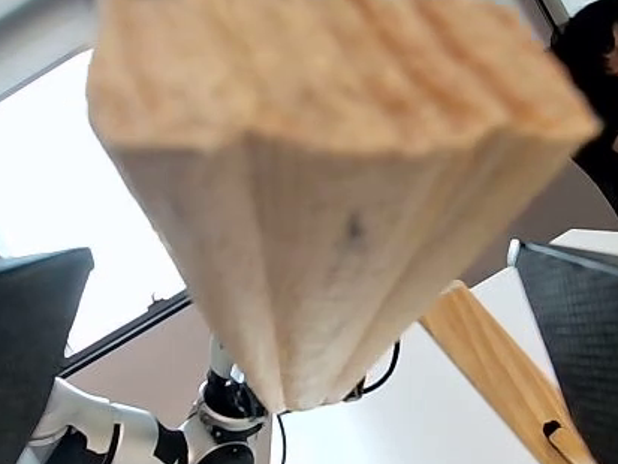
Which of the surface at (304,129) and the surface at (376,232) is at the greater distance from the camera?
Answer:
My answer is the surface at (376,232).
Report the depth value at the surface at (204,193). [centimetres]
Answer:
The camera is 6.1 cm from the surface at (204,193).
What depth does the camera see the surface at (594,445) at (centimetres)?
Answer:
Approximately 7.1 cm.
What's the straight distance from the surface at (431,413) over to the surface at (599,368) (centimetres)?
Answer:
56.4 cm or so.
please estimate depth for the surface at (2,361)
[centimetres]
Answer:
It's 6.3 cm away.
